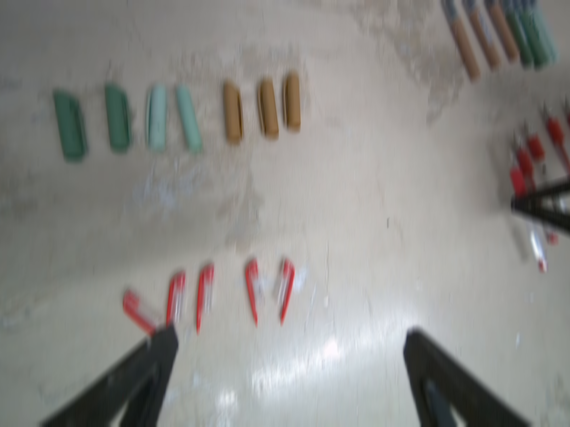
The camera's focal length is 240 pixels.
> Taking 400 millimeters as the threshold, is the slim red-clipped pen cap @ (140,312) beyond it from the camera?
No
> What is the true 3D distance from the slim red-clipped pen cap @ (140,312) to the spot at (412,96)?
365 millimeters
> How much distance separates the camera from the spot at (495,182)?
298 millimeters
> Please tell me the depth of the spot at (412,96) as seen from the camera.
291 millimeters
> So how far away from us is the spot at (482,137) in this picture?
303 millimeters
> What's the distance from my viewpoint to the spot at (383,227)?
261 millimeters
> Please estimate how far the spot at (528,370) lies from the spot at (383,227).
229 millimeters
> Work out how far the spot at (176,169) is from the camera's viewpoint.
230 millimeters
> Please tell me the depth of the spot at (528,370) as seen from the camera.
272 millimeters
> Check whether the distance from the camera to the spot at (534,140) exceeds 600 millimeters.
No
